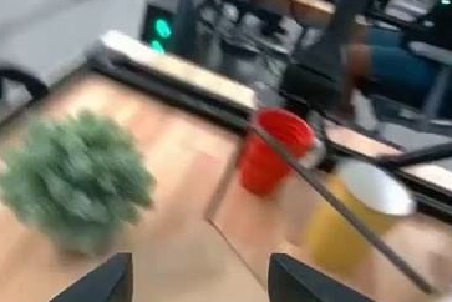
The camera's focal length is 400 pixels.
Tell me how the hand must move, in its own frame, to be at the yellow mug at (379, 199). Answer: Move 0.228 m right, 0.098 m down and 0.337 m forward.
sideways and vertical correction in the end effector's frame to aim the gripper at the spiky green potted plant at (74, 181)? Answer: Go 0.097 m left and 0.051 m down.
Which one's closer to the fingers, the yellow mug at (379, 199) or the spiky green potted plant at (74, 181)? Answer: The spiky green potted plant is nearest.
